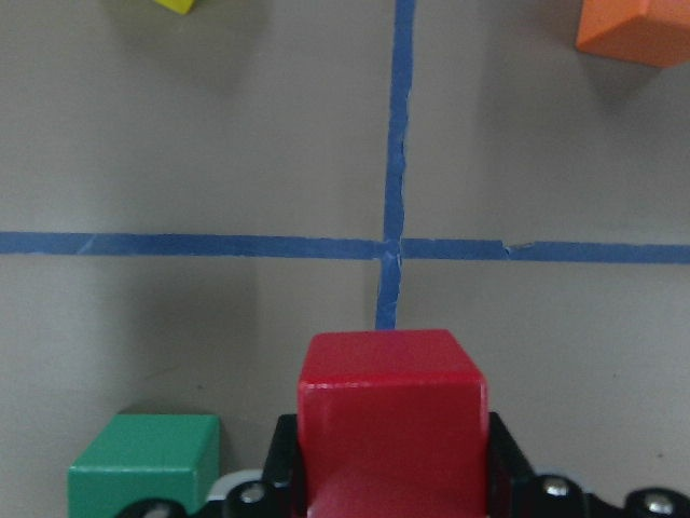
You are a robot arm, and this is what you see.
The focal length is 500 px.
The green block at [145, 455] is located 10.3 centimeters from the end effector's fingertips.
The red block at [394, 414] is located 3.9 centimeters from the end effector's fingertips.
